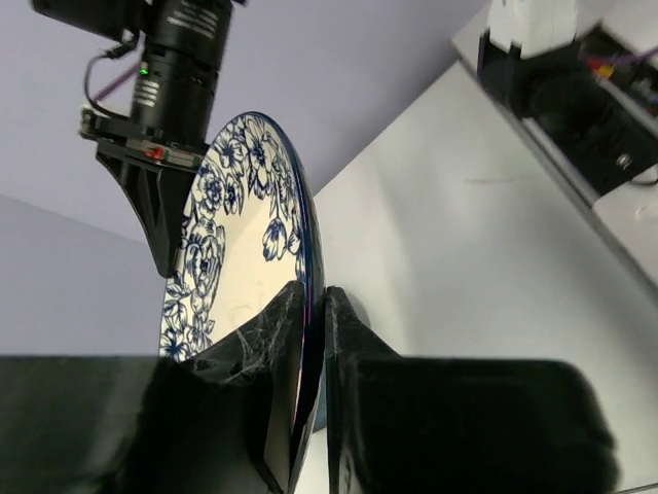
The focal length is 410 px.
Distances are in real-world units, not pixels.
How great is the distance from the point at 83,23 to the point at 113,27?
0.018m

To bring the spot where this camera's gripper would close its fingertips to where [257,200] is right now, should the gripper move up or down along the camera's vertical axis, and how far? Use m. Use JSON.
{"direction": "up", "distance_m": 0.042}

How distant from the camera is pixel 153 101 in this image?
271mm

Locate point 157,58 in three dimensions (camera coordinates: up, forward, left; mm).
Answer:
(130, 270, 115)

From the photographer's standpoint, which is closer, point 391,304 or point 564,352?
point 564,352

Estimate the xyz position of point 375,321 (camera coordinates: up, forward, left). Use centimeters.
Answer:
(-9.8, 56.2, -6.5)

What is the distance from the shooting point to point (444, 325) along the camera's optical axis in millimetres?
482

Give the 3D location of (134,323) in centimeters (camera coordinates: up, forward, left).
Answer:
(-13.9, 76.7, 37.2)

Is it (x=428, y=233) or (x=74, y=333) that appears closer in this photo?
(x=428, y=233)

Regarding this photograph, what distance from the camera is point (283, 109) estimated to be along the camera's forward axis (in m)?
0.695

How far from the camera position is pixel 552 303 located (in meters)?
0.404

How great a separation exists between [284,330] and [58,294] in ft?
2.482

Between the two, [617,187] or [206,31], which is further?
[617,187]

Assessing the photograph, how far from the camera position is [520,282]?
43.5 cm

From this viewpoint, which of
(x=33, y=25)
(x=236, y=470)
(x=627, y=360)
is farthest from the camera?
(x=33, y=25)

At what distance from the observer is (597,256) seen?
0.389 metres

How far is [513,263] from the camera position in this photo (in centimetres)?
44.7

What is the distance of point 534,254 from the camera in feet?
1.428

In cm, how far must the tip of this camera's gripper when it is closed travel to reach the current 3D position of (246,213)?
8.4

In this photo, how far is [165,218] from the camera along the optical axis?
0.889 ft

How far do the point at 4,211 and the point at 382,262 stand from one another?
2.201 ft

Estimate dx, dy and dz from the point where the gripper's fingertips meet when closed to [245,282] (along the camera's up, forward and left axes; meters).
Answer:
(0.001, 0.056, 0.036)

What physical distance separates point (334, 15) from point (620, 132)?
41.3cm

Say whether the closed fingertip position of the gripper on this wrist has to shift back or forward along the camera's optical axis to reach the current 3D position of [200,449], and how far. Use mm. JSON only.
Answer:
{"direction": "back", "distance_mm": 101}

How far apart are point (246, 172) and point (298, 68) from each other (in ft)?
1.648

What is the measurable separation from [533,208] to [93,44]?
24.71 inches

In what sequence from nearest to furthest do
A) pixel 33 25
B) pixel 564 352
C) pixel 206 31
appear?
pixel 206 31, pixel 564 352, pixel 33 25
